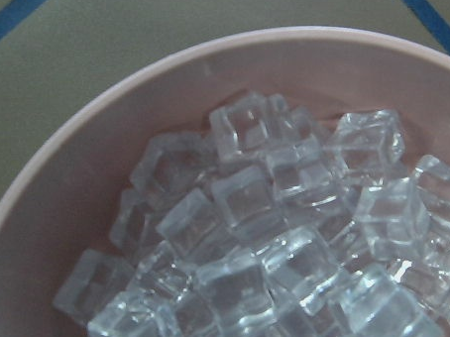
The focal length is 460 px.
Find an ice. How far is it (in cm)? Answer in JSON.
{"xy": [100, 275], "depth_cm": 17.5}
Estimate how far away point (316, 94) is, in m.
0.172
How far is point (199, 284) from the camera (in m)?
0.168
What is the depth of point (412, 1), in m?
0.235
